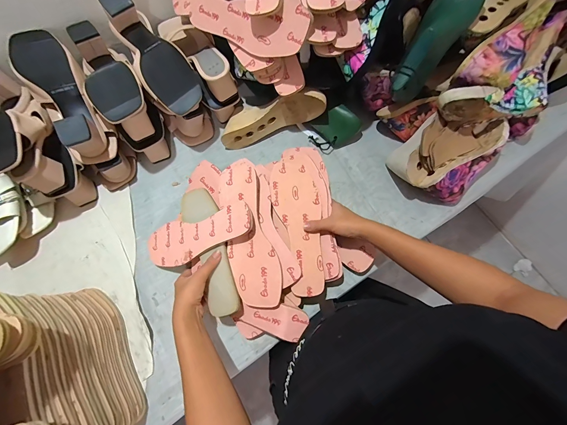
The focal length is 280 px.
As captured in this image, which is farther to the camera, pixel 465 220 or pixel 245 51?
pixel 465 220

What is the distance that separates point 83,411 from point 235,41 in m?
0.61

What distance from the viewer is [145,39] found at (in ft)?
1.76

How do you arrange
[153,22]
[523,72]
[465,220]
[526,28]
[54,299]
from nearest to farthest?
[54,299]
[526,28]
[523,72]
[153,22]
[465,220]

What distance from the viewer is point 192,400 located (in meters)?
0.35

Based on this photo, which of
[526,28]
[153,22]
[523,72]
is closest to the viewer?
[526,28]

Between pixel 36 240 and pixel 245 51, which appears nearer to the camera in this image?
pixel 245 51

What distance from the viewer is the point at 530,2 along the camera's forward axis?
53.4 cm

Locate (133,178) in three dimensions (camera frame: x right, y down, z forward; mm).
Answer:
(-328, -75, 614)

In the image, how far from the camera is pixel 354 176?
611 millimetres

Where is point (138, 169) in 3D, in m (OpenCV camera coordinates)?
(-0.319, -0.096, 0.619)

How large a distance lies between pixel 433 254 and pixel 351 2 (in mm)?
420

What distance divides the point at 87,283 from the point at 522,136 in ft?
3.09

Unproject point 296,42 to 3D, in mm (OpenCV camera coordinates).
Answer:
(20, -275, 455)

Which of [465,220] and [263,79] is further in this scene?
[465,220]

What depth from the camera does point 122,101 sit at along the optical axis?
0.49 meters

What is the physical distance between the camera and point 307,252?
0.49 m

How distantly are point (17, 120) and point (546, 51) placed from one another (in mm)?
989

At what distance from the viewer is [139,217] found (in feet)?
1.94

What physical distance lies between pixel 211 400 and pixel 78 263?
1.323ft

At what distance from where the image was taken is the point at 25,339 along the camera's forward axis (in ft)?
1.04

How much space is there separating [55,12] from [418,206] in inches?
30.59

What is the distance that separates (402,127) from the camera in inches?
23.27
